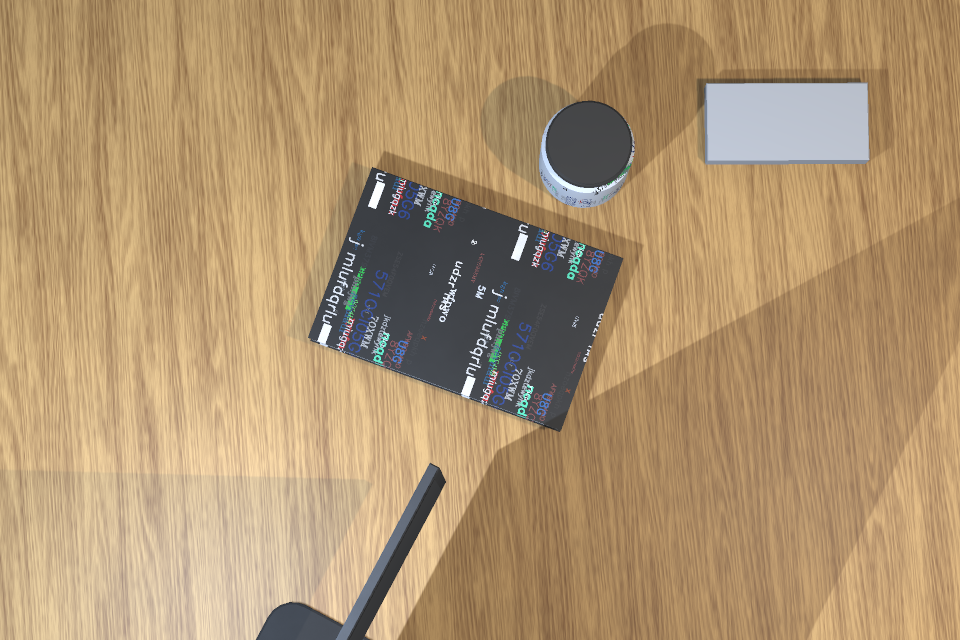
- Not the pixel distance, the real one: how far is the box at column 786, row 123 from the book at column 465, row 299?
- 1.1 feet.
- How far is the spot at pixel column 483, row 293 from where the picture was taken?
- 6.7 feet.
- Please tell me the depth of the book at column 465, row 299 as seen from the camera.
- 6.7 feet.
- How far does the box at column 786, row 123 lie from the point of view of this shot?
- 6.7 feet.
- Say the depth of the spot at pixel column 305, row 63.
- 6.8 feet.
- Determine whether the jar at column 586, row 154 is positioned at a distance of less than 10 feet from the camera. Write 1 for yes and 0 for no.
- 1
